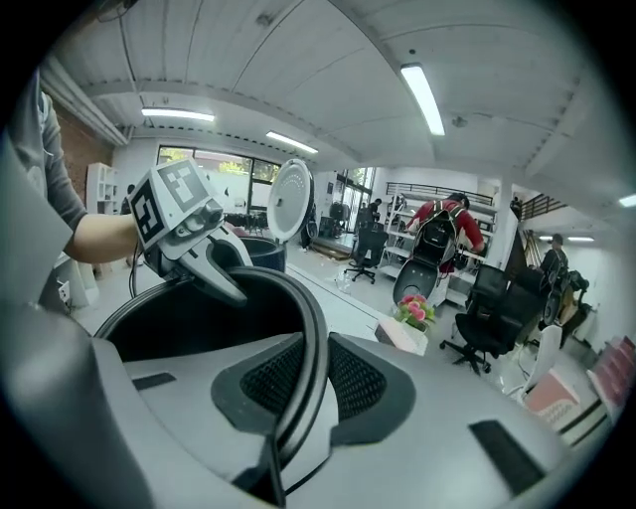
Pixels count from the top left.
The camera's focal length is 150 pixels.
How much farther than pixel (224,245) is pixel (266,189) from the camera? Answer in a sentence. The additional distance from the camera to pixel (266,189), beyond pixel (224,245), is 4.02 m.
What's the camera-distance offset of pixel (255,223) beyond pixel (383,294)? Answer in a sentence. From the viewpoint, pixel (255,223) is farther than pixel (383,294) by approximately 0.77 m.
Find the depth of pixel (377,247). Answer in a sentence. The distance from the camera to pixel (377,247) is 2.51 m.
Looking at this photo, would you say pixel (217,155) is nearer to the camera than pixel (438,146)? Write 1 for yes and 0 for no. 0
